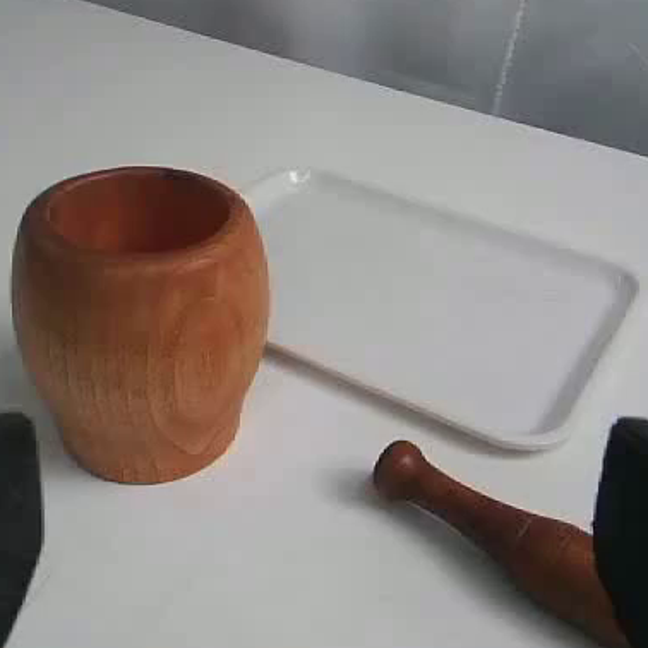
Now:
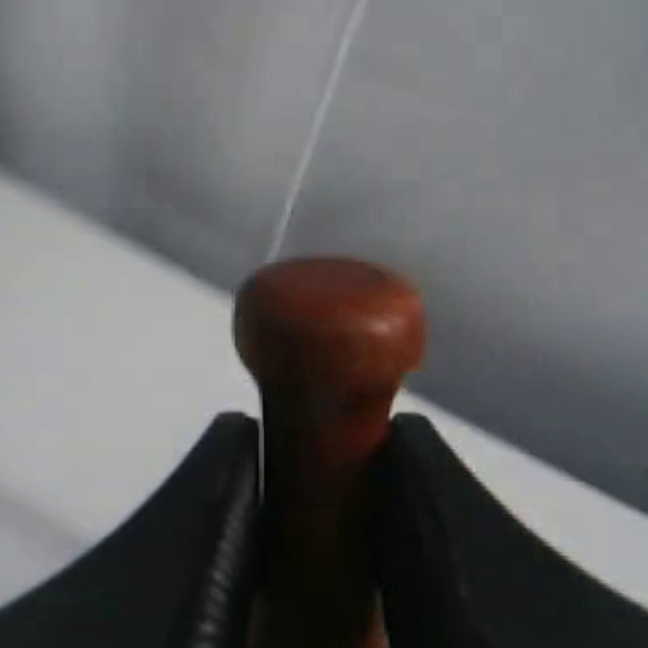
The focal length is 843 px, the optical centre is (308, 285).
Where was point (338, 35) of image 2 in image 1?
out of view
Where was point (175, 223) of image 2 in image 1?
[414, 86]
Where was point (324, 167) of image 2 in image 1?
[539, 7]
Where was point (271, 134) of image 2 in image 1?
out of view
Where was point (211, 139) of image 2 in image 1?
[443, 4]
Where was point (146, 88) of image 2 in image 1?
out of view
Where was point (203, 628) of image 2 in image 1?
on the gripper
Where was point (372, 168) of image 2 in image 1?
out of view
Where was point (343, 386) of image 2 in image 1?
moved
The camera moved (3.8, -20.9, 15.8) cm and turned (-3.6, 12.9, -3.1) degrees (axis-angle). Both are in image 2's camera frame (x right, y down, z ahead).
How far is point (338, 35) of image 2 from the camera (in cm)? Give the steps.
In image 1: out of view, so can't triangulate
Estimated depth ~ 58.3 cm
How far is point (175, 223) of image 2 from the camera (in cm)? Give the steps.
In image 1: (414, 86)
Lens distortion: small
With the camera's turn undone = (414, 86) rotated by (3.6, -12.9, 3.1) degrees = (236, 31)
Disparity in y = 31 - 223 = -192 px
Pixels from centre = 31 - 285 = -254 px
Depth = (focal length * move down - pixels from centre * move ahead) / disparity = (843 * (-20.9) - (-254) * 15.8) / (-192) = (-17618.7 - (-4013.2)) / (-192) = -13605.5 / (-192) = 70.9 cm
